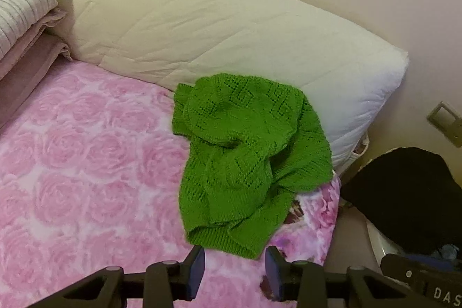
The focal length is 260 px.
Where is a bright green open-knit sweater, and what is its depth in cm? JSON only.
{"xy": [247, 172], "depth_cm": 41.1}
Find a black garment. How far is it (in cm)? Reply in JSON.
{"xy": [421, 196], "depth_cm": 47.4}
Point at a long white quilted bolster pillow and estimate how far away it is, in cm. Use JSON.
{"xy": [222, 35], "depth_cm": 46.0}
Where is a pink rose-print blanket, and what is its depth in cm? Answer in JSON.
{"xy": [66, 182], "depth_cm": 45.4}
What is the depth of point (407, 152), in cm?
57.7
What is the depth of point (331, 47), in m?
0.434
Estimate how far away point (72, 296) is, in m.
0.071
